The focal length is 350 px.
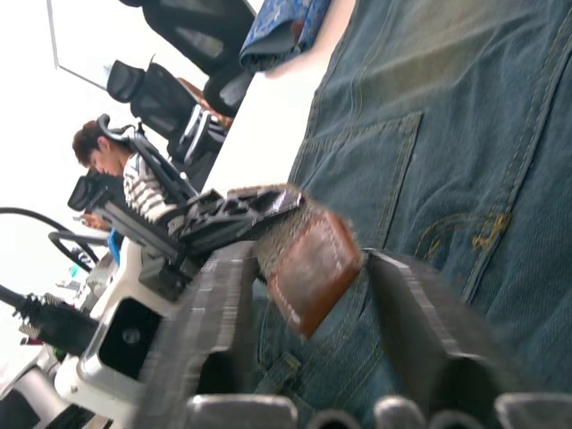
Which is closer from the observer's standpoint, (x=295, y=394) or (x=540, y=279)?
(x=540, y=279)

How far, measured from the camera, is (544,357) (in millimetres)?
129

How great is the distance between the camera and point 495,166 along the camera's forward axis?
0.586 ft

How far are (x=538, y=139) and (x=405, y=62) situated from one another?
0.154 meters

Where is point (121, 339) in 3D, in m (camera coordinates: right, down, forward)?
(-0.072, 0.055, 0.154)

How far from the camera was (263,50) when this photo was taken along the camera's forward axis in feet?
1.859

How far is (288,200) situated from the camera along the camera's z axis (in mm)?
146

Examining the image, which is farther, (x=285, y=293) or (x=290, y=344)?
(x=290, y=344)

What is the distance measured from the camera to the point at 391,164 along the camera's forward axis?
0.252 meters

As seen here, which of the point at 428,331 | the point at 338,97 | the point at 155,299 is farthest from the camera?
the point at 338,97

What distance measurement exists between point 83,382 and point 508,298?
0.179 m

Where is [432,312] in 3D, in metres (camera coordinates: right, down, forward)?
(0.027, 0.018, 0.065)

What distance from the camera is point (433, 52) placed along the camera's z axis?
0.263 metres

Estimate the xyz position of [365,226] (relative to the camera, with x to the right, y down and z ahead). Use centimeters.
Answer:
(5.6, 0.9, 24.8)

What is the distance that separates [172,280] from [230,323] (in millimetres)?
118

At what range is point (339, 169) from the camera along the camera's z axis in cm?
30.1

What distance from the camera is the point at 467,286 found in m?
0.166

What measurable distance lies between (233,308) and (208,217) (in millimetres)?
109

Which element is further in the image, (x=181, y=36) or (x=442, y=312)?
(x=181, y=36)

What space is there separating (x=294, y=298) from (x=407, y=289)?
46 mm

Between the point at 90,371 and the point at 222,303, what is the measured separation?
0.359ft

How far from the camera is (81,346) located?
0.482ft

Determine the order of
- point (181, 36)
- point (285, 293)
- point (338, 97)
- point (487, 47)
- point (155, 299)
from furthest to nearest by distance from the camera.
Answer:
point (181, 36) → point (338, 97) → point (487, 47) → point (155, 299) → point (285, 293)
